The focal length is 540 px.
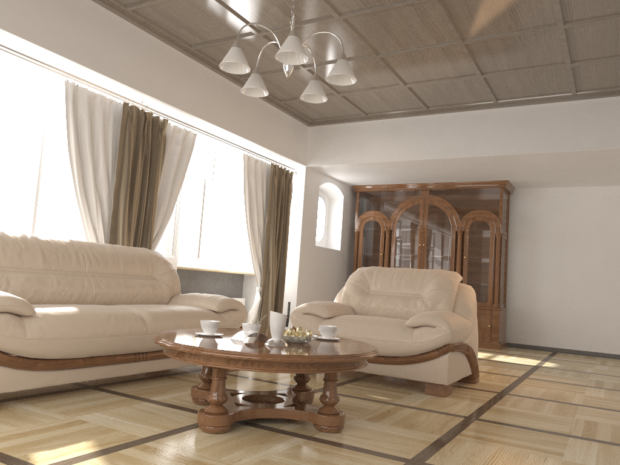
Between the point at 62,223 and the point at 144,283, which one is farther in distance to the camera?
the point at 62,223

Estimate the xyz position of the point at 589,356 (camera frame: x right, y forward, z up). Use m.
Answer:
(3.67, 7.06, -1.64)

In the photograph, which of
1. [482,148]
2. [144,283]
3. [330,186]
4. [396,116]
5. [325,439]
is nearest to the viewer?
[325,439]

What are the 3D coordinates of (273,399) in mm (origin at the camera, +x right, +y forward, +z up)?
(-198, 2904, -902)

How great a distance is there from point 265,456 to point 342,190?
254 inches

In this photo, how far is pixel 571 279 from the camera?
7385 mm

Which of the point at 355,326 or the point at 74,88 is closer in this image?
the point at 355,326

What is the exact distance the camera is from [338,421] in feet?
8.35

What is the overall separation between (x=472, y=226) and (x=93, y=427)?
6.22 m

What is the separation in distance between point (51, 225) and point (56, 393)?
270cm

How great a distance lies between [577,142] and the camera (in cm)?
572

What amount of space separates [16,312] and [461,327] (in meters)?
2.82

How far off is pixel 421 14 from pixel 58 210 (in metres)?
3.78

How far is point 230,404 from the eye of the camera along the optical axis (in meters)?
2.63

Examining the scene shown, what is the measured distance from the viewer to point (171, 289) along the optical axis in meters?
4.21

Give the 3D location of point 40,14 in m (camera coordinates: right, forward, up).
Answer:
(-1.99, 3.95, 1.60)

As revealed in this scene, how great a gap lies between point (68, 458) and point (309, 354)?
1.00m

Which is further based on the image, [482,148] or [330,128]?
[330,128]

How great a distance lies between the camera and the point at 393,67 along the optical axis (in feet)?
17.6

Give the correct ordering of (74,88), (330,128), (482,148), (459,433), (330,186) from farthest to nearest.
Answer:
(330,186) → (330,128) → (482,148) → (74,88) → (459,433)

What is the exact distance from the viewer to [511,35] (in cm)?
449

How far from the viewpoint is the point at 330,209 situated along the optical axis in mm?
8478

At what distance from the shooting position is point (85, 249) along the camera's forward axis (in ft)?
12.2
